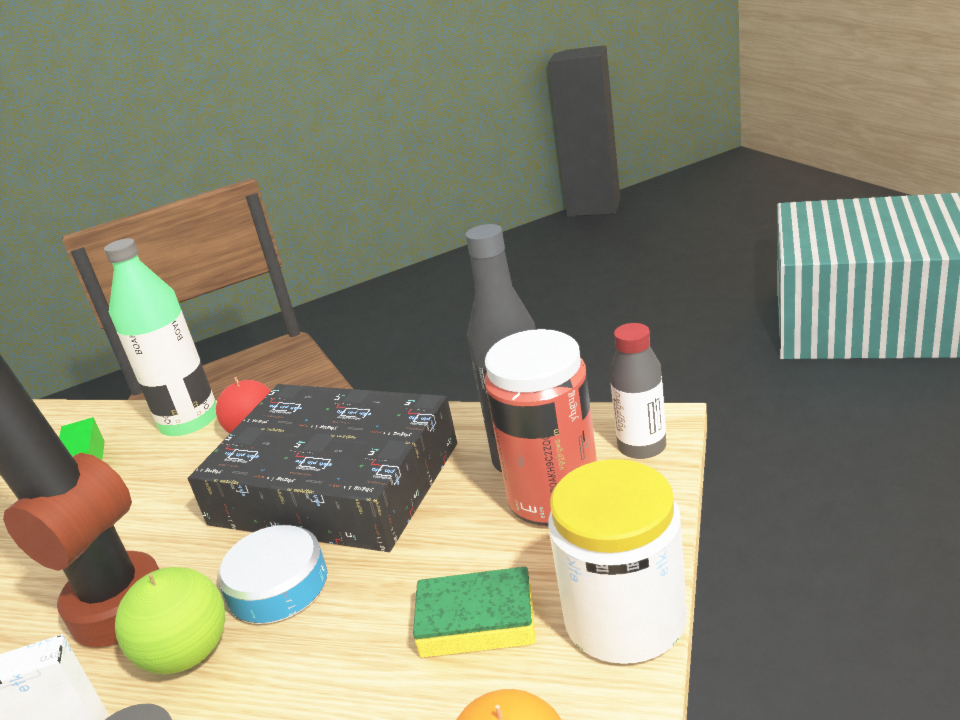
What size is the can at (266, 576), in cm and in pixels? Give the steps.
Real size ≈ 8.2 cm
Opposite edges: (223, 594), (322, 554)
Apparent size = √((322 − 223)² + (594 − 554)²) = 107 px
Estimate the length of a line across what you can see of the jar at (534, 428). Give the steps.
Real size ≈ 7.9 cm
Opposite edges: (495, 436), (591, 418)
Apparent size = √((591 − 495)² + (436 − 418)²) = 98 px
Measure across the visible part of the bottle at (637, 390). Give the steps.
Real size ≈ 4.3 cm
Opposite edges: (612, 393), (662, 388)
Apparent size = √((662 − 612)² + (393 − 388)²) = 50 px
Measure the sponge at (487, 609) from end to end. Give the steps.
Real size ≈ 8.8 cm
Opposite edges: (414, 618), (532, 604)
Apparent size = √((532 − 414)² + (618 − 604)²) = 119 px
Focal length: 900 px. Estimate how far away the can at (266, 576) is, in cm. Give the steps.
Depth = focal length × real size / apparent size = 900 × 8.2 / 107 = 69.0 cm
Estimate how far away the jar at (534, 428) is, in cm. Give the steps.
Depth = focal length × real size / apparent size = 900 × 7.9 / 98 = 72.6 cm
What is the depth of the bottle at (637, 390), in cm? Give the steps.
Depth = focal length × real size / apparent size = 900 × 4.3 / 50 = 77.4 cm
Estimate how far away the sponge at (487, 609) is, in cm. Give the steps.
Depth = focal length × real size / apparent size = 900 × 8.8 / 119 = 66.6 cm
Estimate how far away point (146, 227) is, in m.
1.926
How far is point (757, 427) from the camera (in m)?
2.318
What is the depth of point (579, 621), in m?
0.620
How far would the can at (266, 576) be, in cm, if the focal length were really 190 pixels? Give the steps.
Depth = focal length × real size / apparent size = 190 × 8.2 / 107 = 14.6 cm
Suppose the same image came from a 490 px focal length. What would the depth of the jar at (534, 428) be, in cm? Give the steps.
Depth = focal length × real size / apparent size = 490 × 7.9 / 98 = 39.5 cm
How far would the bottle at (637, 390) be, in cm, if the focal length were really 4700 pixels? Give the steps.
Depth = focal length × real size / apparent size = 4700 × 4.3 / 50 = 404.2 cm
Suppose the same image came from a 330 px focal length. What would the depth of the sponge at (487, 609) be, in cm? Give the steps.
Depth = focal length × real size / apparent size = 330 × 8.8 / 119 = 24.4 cm
